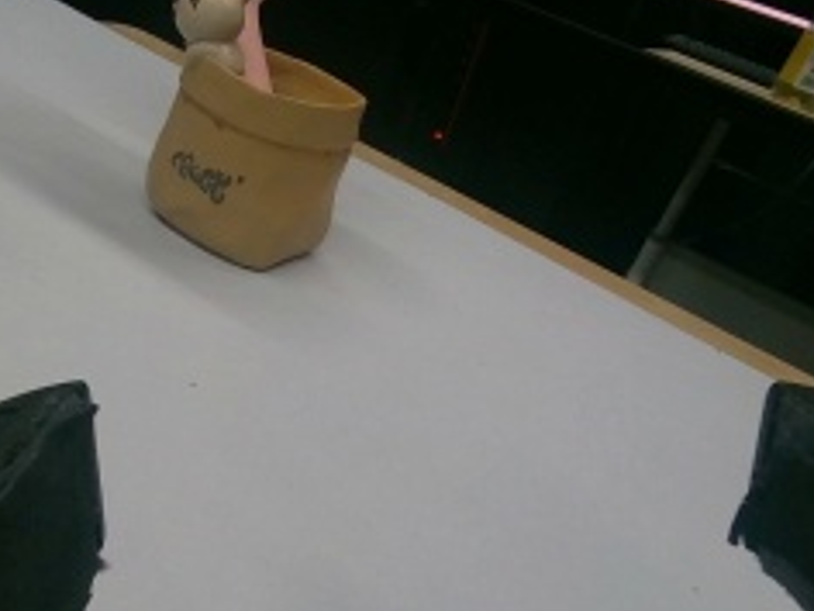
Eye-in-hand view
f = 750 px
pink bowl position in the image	no pink bowl visible
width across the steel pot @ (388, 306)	not in view
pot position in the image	(253, 170)
